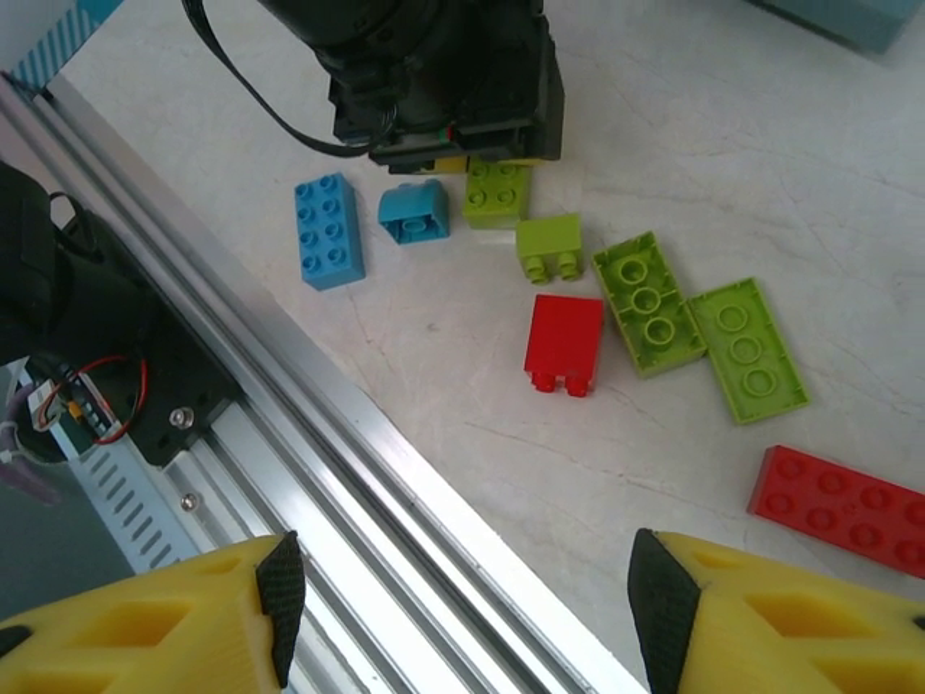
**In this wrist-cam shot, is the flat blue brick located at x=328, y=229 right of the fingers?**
No

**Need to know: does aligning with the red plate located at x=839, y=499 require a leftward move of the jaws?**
No

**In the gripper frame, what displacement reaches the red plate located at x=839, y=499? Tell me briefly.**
Move 0.155 metres right, 0.085 metres down and 0.113 metres forward.

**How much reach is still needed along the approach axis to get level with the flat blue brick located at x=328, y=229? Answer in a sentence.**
The remaining forward travel before the fingers are even with the flat blue brick located at x=328, y=229 is 0.255 metres.

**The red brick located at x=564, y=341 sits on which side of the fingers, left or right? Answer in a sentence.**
Compared with the jaws, the red brick located at x=564, y=341 is off to the right.

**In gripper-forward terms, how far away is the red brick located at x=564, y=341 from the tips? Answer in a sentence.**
Projected onto the approach axis, the distance from the fingertips to the red brick located at x=564, y=341 comes to 0.170 metres.

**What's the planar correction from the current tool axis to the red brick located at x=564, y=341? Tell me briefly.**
Move 0.048 metres right and 0.041 metres down.

